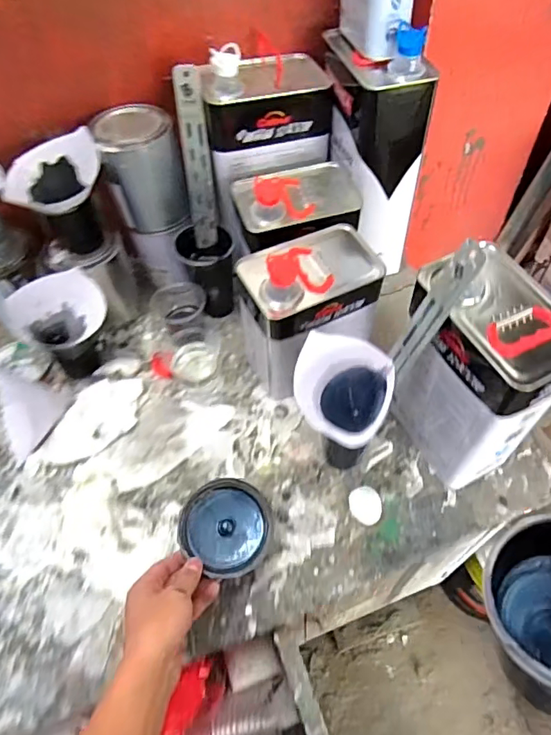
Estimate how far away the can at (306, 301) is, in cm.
67.6
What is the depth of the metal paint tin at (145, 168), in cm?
70.6
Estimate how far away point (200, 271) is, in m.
0.725
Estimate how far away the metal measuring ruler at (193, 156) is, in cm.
68.2
